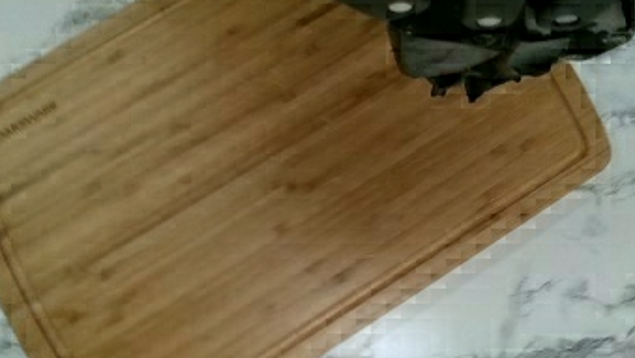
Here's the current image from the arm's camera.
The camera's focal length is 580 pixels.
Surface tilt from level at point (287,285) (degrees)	1
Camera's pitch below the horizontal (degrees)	76
